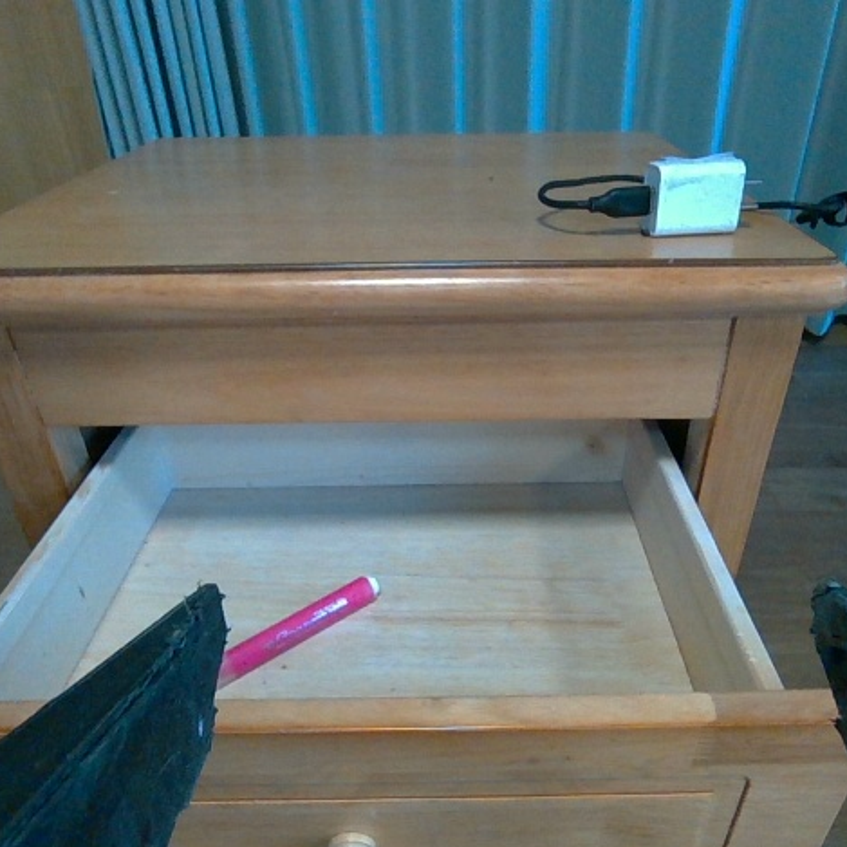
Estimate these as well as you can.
Input: Does the drawer at 412,712 lie closer than 120 mm to the tips of the claw?
Output: No
